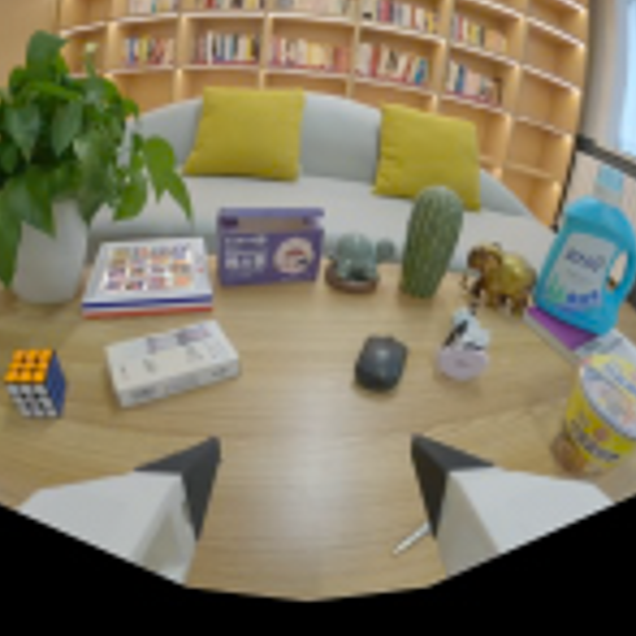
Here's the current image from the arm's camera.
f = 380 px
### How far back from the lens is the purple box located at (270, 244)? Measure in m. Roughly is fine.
About 0.56 m.

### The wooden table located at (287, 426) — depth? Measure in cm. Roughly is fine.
About 38 cm.

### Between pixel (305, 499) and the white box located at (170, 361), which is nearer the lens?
Pixel (305, 499).

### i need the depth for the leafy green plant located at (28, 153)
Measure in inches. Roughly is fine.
About 10 in.

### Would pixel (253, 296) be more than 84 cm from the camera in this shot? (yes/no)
No.

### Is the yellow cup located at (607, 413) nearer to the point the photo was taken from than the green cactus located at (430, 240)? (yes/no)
Yes.

